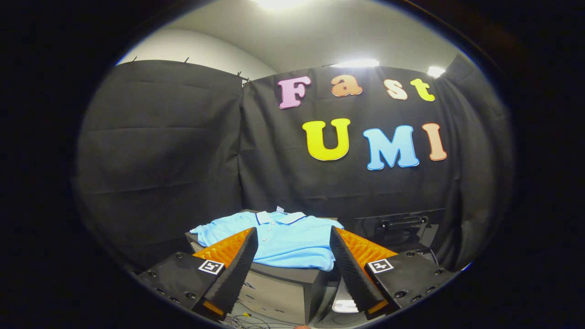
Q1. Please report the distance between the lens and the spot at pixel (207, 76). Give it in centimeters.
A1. Somewhere near 75.2 centimetres.

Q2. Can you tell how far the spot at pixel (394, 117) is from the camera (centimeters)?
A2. Maybe 79.8 centimetres.

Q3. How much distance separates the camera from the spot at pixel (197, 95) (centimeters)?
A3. It's roughly 71.0 centimetres from the lens.

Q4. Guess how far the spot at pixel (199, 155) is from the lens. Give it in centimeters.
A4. I'd say 75.5 centimetres.

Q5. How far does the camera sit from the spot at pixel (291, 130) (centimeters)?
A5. Depth: 101.2 centimetres.

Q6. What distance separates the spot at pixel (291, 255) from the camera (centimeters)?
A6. Close to 23.8 centimetres.

